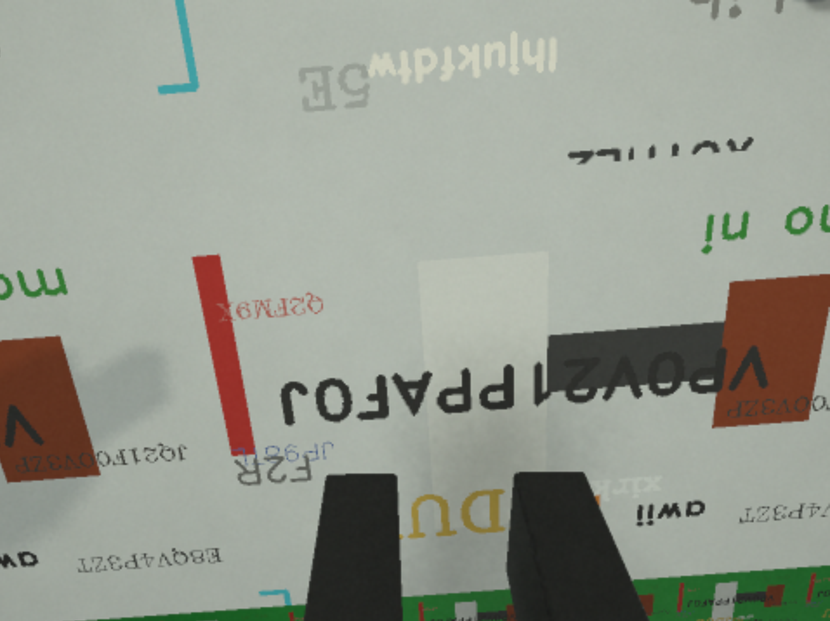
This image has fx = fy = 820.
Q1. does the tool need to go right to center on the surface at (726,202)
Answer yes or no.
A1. Yes

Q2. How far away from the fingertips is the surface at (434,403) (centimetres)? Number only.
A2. 16.7

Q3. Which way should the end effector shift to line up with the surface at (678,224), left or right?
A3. right

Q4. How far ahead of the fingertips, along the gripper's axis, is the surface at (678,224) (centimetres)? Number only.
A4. 15.0

